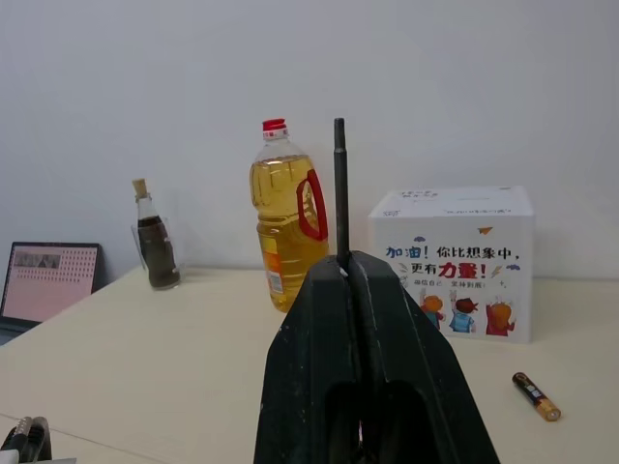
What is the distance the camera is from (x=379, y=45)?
20.49 inches

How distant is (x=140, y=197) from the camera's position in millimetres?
672

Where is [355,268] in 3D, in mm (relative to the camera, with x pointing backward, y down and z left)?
(-87, 8, -12)

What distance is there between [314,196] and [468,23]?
0.29m

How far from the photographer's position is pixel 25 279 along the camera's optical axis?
40.60 inches

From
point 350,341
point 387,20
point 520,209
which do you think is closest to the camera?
point 350,341

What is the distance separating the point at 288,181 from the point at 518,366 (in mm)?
337

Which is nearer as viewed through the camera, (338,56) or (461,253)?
(461,253)

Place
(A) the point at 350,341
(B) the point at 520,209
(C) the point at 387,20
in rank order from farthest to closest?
(C) the point at 387,20
(B) the point at 520,209
(A) the point at 350,341

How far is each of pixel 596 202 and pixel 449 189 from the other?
0.19 m

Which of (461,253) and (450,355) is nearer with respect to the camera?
(450,355)

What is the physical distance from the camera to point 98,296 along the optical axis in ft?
2.41

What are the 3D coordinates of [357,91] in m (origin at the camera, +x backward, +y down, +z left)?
(-0.552, -0.204, -0.076)

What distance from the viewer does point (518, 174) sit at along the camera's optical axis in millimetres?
510

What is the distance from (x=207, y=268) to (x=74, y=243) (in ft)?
1.32

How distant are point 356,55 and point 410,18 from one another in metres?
0.08

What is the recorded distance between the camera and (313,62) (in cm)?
56.1

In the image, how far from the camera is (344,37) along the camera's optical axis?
0.53 meters

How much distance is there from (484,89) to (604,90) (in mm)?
131

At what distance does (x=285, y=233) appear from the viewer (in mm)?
521

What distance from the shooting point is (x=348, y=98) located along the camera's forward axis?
560 mm

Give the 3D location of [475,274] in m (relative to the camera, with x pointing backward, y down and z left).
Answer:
(-0.412, 0.045, -0.185)

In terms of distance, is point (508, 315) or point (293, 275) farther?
point (293, 275)
